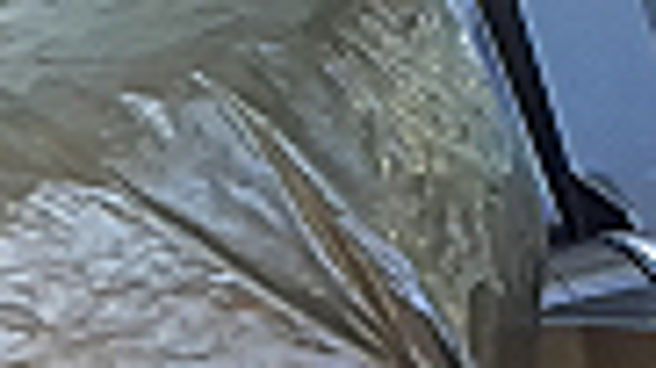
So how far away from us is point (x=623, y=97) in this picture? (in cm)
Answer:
54.8
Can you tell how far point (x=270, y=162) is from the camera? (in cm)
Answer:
14.3
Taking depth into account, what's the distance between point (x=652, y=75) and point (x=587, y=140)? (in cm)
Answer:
9.8
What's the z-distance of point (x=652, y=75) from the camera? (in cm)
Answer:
56.1
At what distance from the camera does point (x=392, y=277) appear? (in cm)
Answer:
13.1
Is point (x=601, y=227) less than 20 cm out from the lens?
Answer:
no
